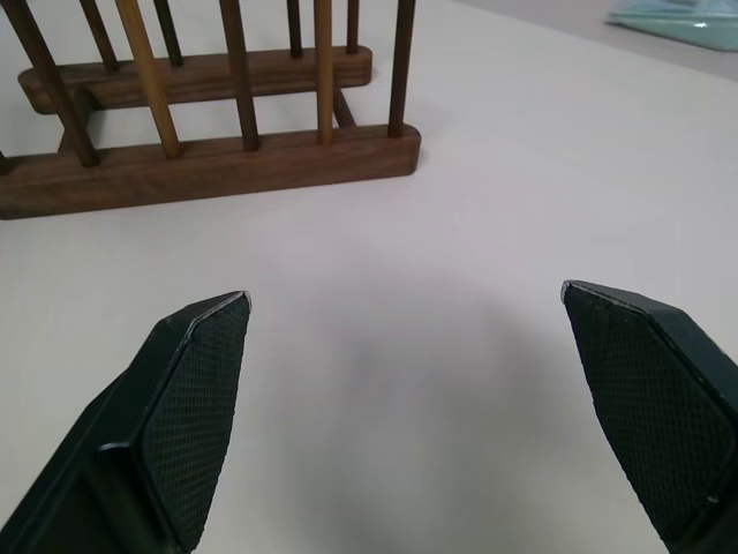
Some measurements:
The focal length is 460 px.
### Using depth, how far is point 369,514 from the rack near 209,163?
Somewhere around 17.0 cm.

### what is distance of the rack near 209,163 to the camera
I'd say 21.9 cm.

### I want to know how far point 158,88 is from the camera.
About 19.4 cm from the camera.

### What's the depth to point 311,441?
Its depth is about 13.8 cm.

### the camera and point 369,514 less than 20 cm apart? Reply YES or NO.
YES

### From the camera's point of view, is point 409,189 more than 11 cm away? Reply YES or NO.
YES

